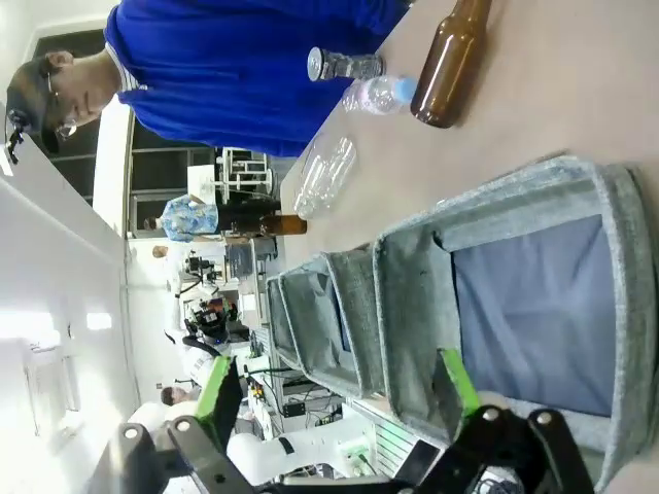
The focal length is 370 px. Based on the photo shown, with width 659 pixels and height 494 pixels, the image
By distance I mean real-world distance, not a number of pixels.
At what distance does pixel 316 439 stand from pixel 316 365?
342 mm

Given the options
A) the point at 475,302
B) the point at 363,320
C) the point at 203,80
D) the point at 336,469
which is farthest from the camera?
the point at 336,469

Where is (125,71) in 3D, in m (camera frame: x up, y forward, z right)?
(0.393, 0.639, -0.437)

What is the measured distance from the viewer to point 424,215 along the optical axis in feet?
1.062

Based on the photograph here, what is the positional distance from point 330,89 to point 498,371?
2.157 ft

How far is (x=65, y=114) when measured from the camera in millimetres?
603

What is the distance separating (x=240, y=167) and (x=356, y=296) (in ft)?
17.157

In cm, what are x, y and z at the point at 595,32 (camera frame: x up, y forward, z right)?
(17.5, 19.7, 20.9)

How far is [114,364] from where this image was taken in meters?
3.951

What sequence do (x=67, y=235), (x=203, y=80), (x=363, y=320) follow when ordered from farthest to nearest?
(x=67, y=235)
(x=203, y=80)
(x=363, y=320)

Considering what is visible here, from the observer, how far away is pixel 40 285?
8.163ft

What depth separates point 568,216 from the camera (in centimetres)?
25.3

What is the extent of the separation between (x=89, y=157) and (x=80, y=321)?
2.785 metres

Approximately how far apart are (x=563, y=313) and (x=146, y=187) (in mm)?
6222

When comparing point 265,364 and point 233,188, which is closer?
point 265,364

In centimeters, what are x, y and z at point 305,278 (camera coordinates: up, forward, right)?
(-4.7, 76.2, -5.0)

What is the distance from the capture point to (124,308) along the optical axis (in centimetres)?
469.8

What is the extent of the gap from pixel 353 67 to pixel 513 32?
10.87 inches

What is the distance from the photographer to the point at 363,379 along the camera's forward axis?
479 mm

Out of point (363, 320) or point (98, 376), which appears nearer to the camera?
point (363, 320)

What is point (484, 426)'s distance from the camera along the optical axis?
0.090 m

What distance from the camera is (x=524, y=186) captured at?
0.734ft

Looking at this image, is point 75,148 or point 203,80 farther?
point 75,148
